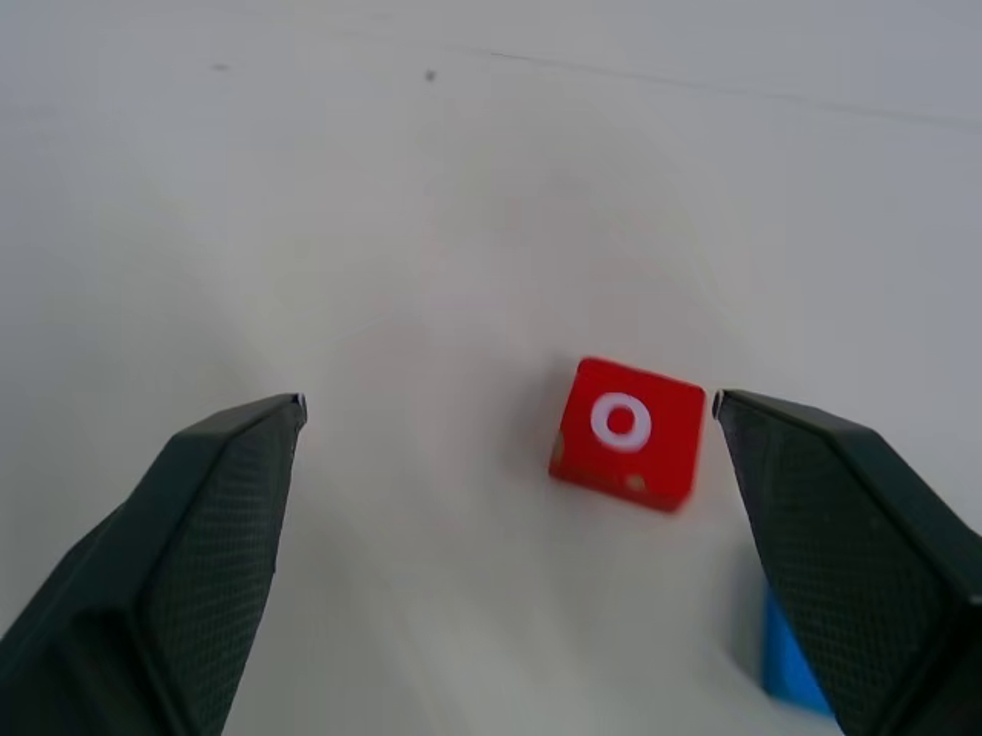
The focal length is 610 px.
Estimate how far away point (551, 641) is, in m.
0.132
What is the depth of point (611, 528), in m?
0.146
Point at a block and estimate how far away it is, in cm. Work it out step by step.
Position in the image: (632, 422)
Edge pixels: (563, 415), (697, 453)
Apparent span = sqrt((697 - 563)^2 + (453 - 415)^2) = 139 px
Actual span: about 3.3 cm
Distance = focal length * actual span / apparent span = 610 * 3.3 / 139 = 14.5 cm
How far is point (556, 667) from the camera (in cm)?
12.9
